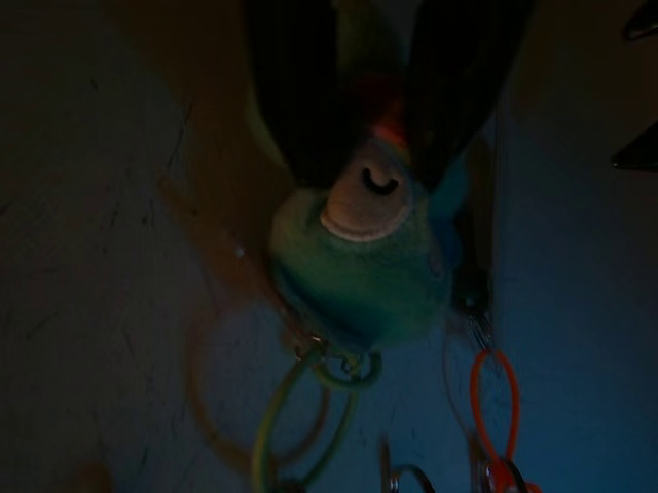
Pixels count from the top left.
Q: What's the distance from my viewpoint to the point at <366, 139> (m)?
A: 0.091
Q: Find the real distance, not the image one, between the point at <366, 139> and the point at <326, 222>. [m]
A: 0.020
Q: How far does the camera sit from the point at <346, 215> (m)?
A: 0.092
